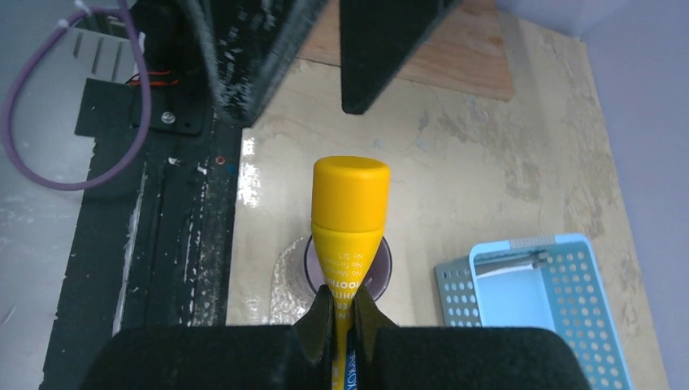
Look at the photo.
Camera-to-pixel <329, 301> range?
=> 4.5 inches
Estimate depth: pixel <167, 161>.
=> 14.9 inches
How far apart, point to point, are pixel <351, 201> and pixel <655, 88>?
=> 31.4 inches
